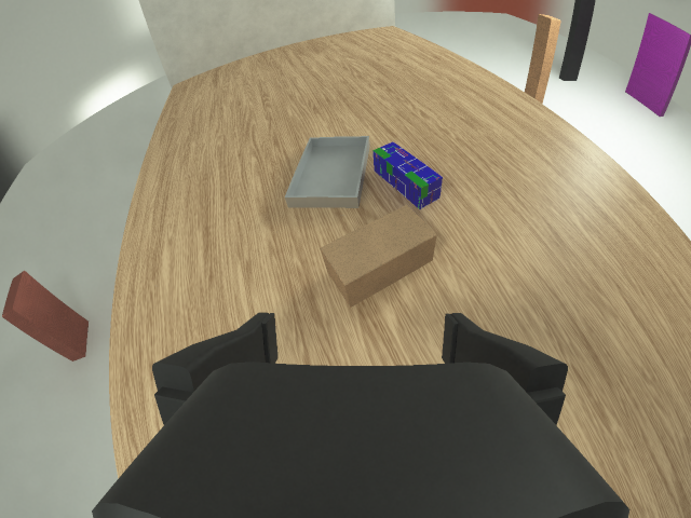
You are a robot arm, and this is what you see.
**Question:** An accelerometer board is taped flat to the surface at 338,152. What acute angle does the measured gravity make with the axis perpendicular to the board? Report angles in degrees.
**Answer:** 0

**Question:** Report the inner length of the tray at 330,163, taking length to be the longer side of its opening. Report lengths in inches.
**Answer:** 6

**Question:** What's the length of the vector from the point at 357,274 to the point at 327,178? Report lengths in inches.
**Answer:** 9

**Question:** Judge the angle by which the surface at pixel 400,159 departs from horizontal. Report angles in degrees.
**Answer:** 0

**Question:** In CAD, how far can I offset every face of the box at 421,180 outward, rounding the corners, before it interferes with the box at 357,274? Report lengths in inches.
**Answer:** 2

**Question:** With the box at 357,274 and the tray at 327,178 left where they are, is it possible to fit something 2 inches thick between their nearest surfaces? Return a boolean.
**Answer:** true

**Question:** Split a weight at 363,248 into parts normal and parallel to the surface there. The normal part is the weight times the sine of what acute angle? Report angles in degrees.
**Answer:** 90

